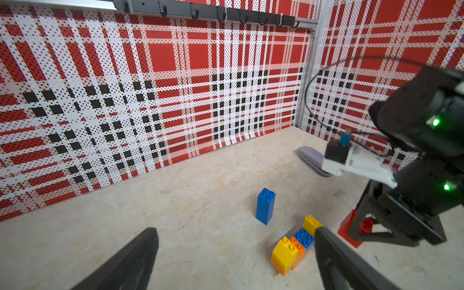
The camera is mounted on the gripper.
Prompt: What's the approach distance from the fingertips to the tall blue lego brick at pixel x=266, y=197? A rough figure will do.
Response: About 0.22 m.

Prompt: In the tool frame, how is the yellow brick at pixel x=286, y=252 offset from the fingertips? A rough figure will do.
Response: In the end effector's own frame, reaching the yellow brick at pixel x=286, y=252 takes a move of 0.09 m to the right, 0.21 m down and 0.12 m forward.

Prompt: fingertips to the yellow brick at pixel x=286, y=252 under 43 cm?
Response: yes

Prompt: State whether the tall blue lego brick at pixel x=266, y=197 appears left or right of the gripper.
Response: Going by the photo, right.

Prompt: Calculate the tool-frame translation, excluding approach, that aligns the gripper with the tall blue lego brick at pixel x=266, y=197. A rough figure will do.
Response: Move the gripper 0.07 m to the right and 0.19 m down.

